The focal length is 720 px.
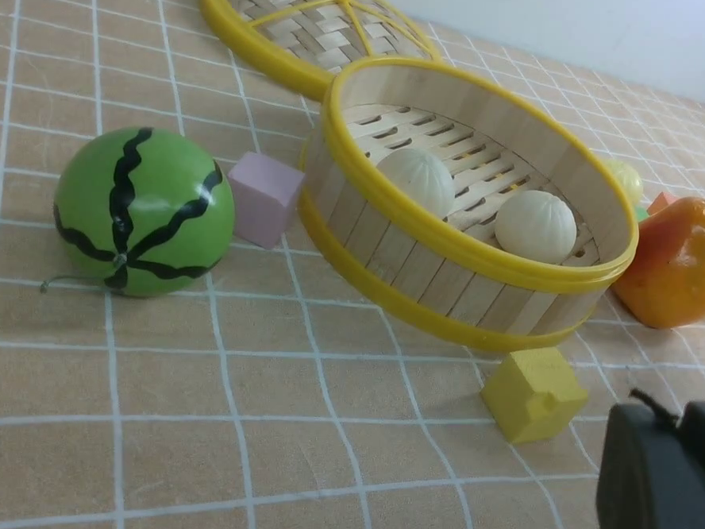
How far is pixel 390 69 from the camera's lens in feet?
1.660

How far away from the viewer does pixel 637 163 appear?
740 mm

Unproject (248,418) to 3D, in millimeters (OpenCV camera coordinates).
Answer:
(-46, 68, 317)

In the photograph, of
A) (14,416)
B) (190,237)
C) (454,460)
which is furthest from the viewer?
(454,460)

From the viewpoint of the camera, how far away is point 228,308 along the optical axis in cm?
36.2

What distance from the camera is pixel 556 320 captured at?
41.7cm

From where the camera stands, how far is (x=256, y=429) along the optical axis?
31.4 centimetres

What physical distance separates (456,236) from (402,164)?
0.222ft

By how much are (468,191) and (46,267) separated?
10.70 inches

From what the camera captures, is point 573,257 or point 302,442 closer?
point 302,442

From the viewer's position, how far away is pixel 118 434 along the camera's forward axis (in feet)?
0.945

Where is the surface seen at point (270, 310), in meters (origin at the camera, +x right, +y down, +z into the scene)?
(-0.042, 0.024, 0.373)

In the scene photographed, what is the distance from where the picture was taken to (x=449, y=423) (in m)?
0.362

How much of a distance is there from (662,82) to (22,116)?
0.853 meters

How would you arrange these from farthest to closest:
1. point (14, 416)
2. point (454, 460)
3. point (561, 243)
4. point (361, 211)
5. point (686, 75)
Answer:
1. point (686, 75)
2. point (561, 243)
3. point (361, 211)
4. point (454, 460)
5. point (14, 416)

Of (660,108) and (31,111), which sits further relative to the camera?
(660,108)

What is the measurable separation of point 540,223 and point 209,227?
214mm

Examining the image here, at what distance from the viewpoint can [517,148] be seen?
553 millimetres

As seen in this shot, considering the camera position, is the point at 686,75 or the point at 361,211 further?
the point at 686,75

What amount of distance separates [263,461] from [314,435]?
0.029 metres

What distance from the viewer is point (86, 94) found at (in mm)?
446

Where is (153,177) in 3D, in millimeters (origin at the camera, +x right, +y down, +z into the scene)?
(-82, -36, 304)

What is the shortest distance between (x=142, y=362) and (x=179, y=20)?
0.340 m
